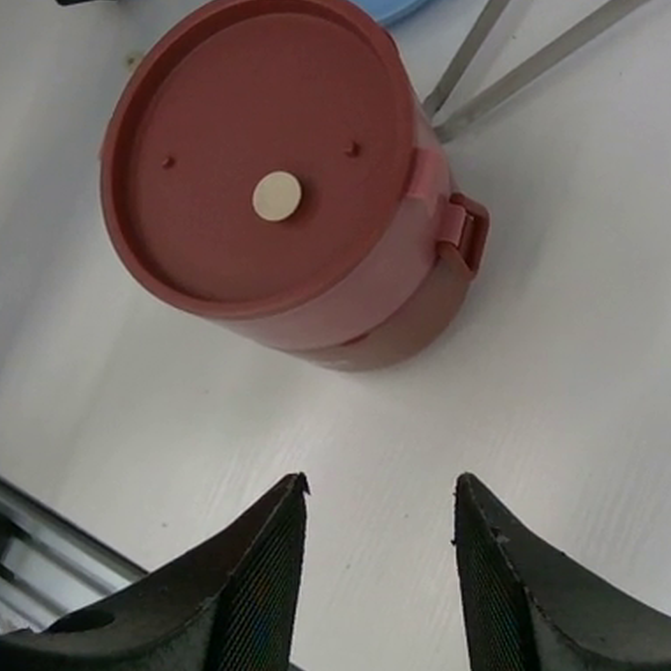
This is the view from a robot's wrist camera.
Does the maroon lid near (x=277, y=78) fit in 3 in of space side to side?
nope
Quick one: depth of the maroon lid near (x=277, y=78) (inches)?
11.6
